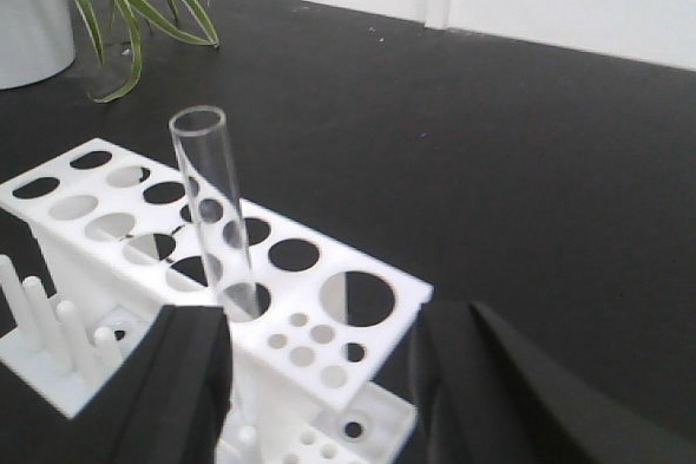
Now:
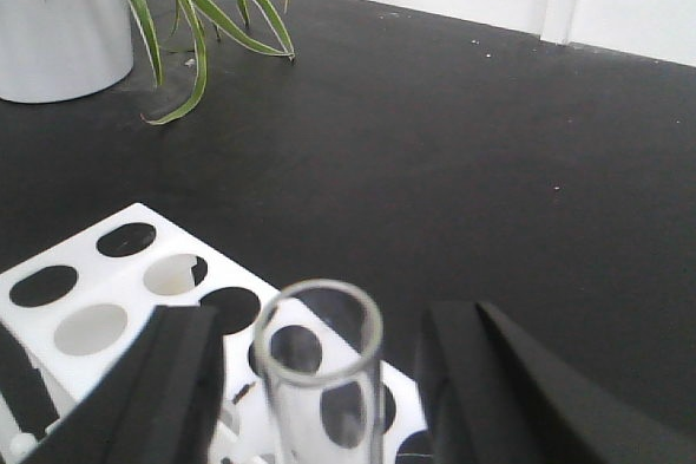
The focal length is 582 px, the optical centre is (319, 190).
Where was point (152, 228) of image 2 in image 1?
[109, 153]
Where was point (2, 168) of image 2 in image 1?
out of view
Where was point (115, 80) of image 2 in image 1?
[59, 69]
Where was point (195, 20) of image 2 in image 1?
[130, 14]
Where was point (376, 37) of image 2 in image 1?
[290, 27]
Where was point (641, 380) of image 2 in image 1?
[466, 251]
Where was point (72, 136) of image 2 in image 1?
[26, 115]
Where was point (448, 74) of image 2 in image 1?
[348, 56]
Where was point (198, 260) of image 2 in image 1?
[143, 170]
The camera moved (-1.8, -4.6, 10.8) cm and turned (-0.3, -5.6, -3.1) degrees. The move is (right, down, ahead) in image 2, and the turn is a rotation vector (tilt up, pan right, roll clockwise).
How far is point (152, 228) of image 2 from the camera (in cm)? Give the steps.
In image 1: (109, 153)
Lens distortion: small
Corrected for the turn = (109, 153) rotated by (0.3, 5.6, 3.1) degrees = (173, 142)
Parallax in y = 142 - 228 = -86 px
Pixels from centre = 142 - 190 = -48 px
Depth = (focal length * move down - pixels from centre * move ahead) / parallax = (582 * (-4.6) - (-48) * 10.8) / (-86) = (-2677.2 - (-518.4)) / (-86) = -2158.8 / (-86) = 25.1 cm
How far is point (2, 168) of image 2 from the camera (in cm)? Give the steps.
In image 1: out of view, so can't triangulate
Depth ~ 46.5 cm
